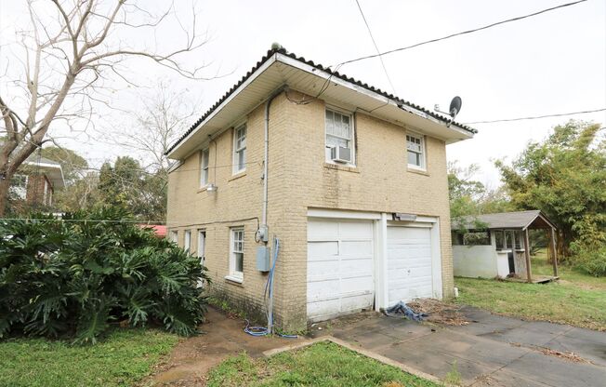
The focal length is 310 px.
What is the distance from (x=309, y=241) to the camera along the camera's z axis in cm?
699

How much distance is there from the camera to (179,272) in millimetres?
6535

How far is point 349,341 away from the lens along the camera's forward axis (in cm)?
583

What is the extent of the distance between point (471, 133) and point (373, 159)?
13.0 ft

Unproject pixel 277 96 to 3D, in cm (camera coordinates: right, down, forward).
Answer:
(-58, -219, 707)

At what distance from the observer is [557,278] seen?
14.6m

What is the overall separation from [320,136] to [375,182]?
1.99 metres

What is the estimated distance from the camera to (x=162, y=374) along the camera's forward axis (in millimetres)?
4414

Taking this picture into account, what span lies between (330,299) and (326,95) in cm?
469

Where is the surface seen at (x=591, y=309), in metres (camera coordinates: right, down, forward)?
(7.84, 3.14, 8.52)

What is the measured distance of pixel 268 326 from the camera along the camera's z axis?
641 cm

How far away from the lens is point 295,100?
6.88 meters

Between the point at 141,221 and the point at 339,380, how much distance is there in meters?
6.05

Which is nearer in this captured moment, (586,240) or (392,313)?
(392,313)

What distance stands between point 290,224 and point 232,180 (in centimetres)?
301

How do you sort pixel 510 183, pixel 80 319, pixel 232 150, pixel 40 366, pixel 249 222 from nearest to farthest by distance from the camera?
pixel 40 366
pixel 80 319
pixel 249 222
pixel 232 150
pixel 510 183

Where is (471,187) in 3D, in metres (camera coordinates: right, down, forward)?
(19.04, -0.68, 35.38)

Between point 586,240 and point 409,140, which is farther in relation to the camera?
point 586,240

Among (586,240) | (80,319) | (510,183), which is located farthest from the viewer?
(510,183)

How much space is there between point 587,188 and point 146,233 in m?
21.9

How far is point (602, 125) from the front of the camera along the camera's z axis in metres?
20.1

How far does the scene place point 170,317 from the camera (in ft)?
20.3

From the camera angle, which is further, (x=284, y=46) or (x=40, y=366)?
(x=284, y=46)
